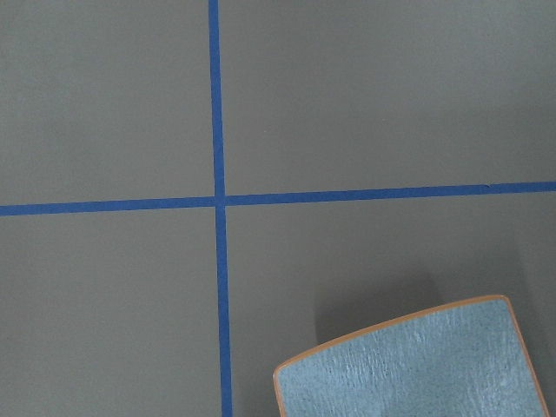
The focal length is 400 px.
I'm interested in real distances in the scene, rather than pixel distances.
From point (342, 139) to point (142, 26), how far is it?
0.777 ft

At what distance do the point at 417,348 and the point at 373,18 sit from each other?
1.075 ft

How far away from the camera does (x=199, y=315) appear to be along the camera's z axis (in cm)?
39.0

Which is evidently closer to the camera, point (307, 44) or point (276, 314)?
point (276, 314)

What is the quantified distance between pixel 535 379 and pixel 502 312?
0.063 meters

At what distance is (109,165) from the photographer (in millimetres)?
402

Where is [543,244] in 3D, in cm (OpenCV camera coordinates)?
(26.5, 3.4, 40.2)

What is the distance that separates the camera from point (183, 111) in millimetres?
409

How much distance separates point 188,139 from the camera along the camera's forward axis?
0.406 meters

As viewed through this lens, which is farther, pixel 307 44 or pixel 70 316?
pixel 307 44

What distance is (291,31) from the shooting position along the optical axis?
0.418 meters

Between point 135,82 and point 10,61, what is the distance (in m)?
0.131

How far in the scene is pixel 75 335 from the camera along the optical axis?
0.386 meters

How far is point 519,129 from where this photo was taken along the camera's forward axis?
0.413 metres

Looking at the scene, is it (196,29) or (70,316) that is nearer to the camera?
(70,316)

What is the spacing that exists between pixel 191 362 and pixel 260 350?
6.6 centimetres

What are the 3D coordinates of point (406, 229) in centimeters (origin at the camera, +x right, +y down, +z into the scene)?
(12.7, 2.0, 40.1)

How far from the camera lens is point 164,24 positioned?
16.41 inches

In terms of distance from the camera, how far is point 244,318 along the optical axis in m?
0.390

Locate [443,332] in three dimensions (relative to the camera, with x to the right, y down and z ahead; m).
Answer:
(0.137, 0.102, 0.335)

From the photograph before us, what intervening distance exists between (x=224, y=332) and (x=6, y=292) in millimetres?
215
